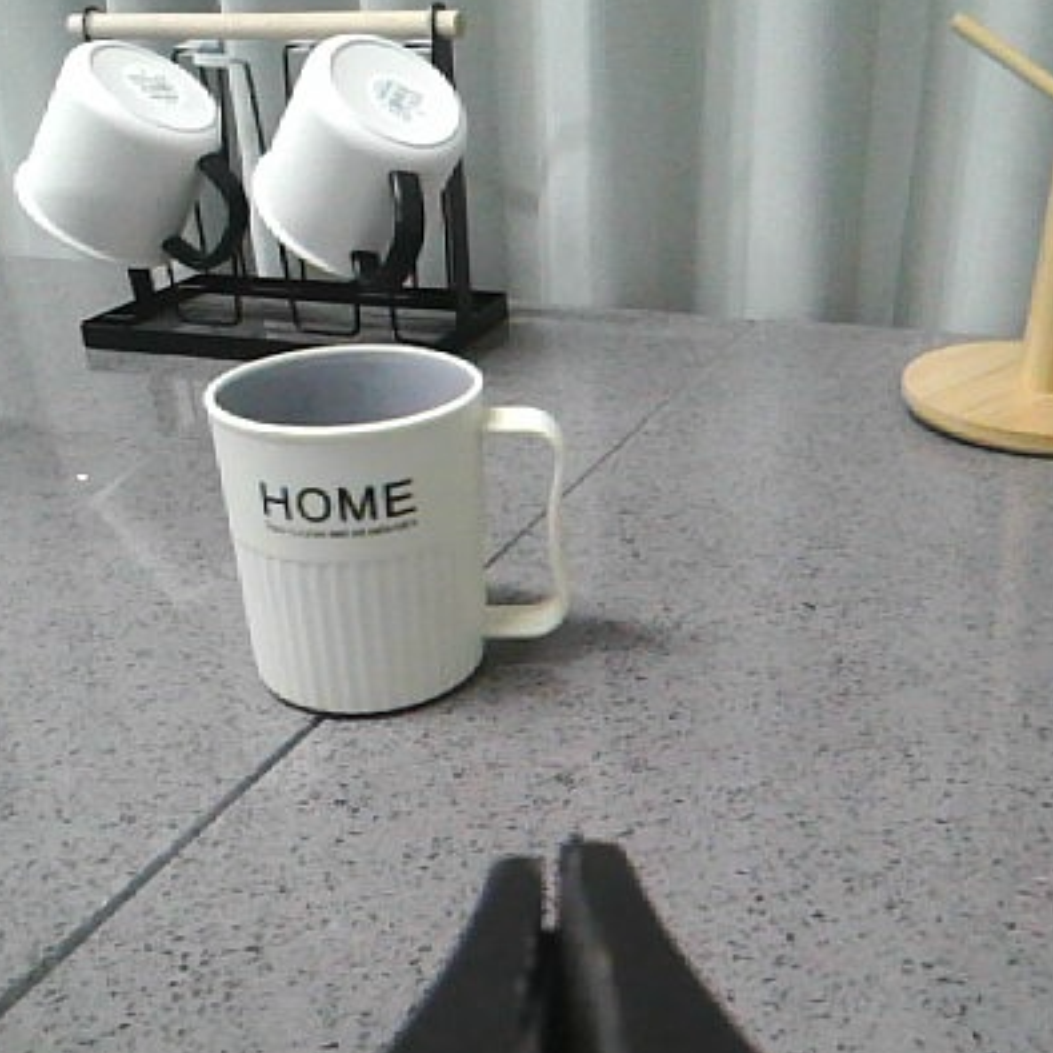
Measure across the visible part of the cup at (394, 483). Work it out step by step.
Physical size ≈ 11.4 cm
Edges: (369, 346), (435, 697)
Apparent size = √((435 − 369)² + (697 − 346)²) = 357 px
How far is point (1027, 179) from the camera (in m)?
0.718
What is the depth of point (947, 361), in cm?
65.3
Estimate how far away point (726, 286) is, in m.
0.818
